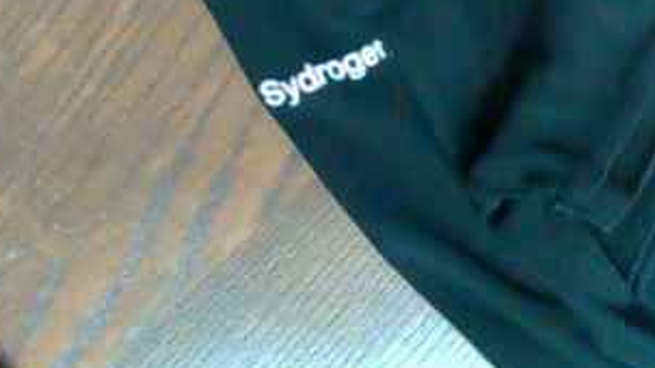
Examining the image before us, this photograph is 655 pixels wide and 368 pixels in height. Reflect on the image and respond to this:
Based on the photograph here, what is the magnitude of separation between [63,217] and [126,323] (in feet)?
0.178

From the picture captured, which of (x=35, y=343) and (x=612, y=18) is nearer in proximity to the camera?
(x=612, y=18)

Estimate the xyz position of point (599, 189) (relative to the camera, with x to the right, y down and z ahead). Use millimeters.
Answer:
(111, 2, 291)

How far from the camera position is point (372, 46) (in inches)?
11.76

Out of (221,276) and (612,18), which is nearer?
(612,18)

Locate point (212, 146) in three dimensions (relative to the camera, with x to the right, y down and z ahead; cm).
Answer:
(-5.1, -1.7, 30.9)

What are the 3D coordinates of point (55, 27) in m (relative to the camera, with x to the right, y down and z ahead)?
(-0.120, -0.069, 0.301)

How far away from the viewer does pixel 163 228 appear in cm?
31.0

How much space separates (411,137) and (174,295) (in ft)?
0.411

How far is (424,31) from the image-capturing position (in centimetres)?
29.7

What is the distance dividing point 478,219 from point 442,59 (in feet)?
0.231

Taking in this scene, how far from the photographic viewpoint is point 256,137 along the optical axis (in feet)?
1.015

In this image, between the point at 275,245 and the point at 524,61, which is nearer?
the point at 524,61

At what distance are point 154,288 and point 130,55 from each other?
0.104m

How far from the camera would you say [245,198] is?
31.1cm

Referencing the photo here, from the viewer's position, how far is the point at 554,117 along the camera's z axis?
0.290 m

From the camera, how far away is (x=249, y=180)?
311mm

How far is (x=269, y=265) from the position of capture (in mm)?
314

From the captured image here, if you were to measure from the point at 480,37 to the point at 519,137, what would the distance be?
0.149 feet

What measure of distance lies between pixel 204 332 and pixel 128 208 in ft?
0.210

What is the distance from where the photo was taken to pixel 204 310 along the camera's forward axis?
0.314m
